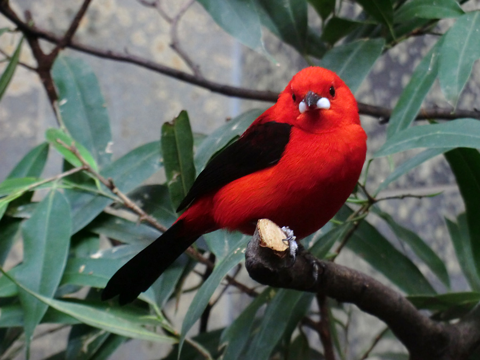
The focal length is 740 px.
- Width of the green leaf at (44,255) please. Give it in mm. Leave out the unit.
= 23
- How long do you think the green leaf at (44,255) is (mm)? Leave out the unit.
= 85
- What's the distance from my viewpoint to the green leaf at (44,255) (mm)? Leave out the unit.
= 404
